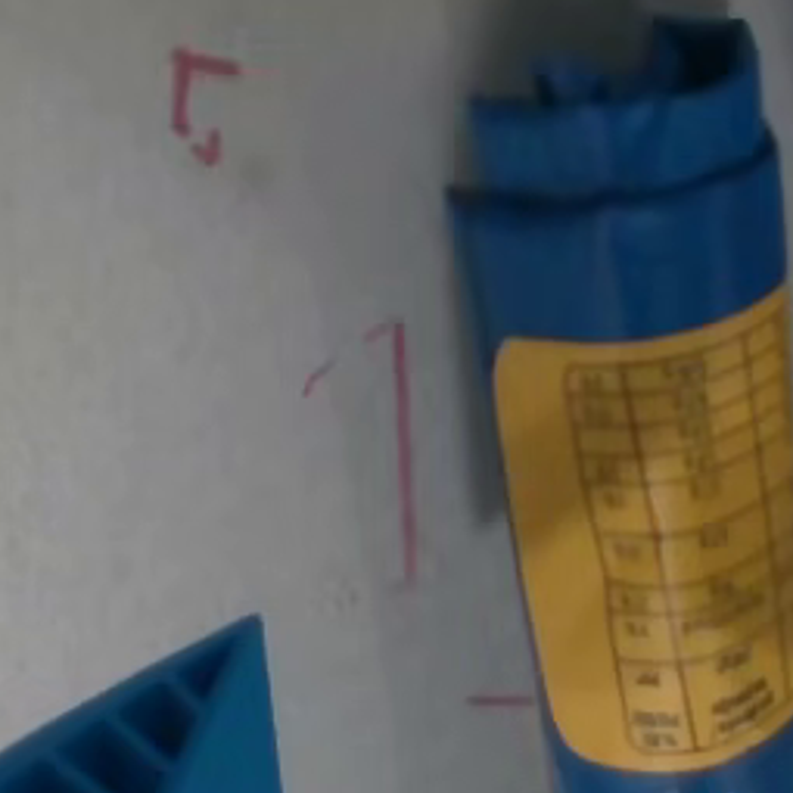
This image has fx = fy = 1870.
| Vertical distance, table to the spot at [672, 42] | 2.2 cm. |
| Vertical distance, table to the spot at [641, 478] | 3.5 cm. |
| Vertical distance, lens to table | 21.5 cm. |
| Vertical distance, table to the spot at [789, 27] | 0.0 cm. |
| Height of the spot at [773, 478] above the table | 3.0 cm. |
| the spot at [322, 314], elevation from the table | 0.0 cm. |
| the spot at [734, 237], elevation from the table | 3.4 cm. |
